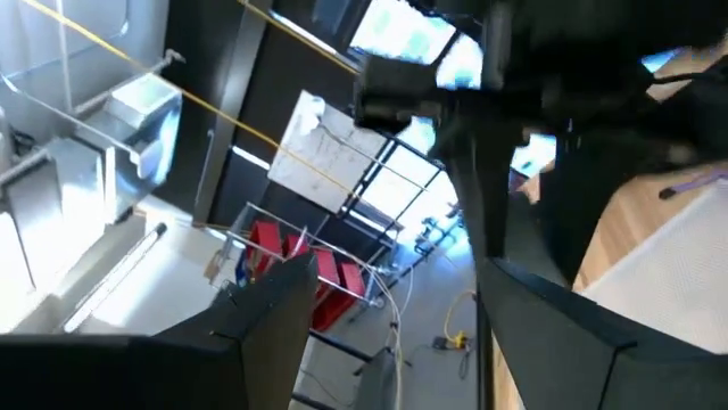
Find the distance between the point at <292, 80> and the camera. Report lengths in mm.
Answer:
3228 mm.
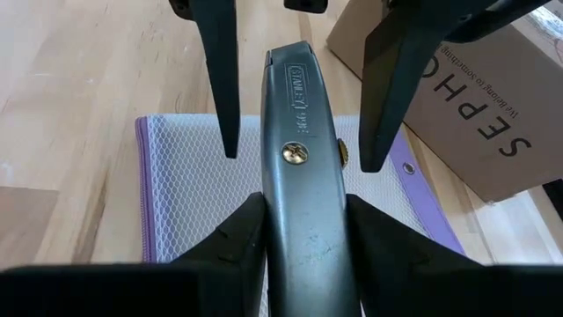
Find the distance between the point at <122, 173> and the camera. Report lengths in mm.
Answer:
184 mm.
